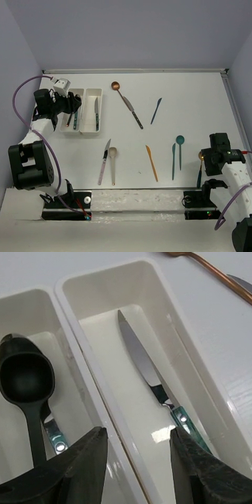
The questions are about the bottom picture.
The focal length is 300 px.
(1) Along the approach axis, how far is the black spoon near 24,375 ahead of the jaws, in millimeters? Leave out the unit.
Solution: 97
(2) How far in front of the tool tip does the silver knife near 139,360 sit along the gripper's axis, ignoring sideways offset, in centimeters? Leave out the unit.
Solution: 13.9
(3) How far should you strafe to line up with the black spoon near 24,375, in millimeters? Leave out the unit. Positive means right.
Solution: -101
